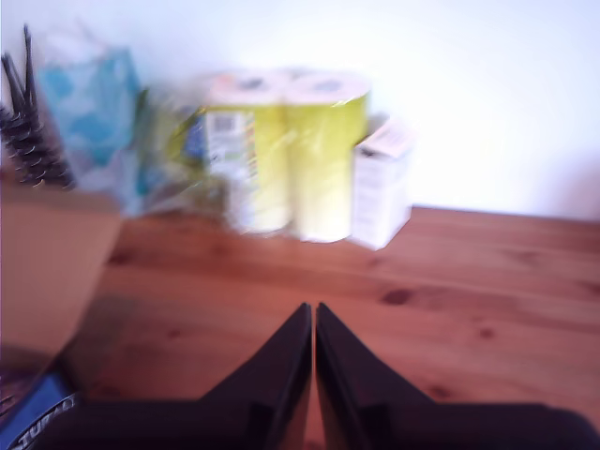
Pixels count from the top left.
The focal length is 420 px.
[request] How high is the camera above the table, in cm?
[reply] 39.0
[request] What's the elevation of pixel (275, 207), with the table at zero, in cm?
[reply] 5.0
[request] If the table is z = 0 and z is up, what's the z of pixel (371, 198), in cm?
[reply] 8.5
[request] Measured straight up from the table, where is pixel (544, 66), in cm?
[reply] 23.4
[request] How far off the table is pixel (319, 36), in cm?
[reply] 27.3
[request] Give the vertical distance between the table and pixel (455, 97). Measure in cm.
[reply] 19.1
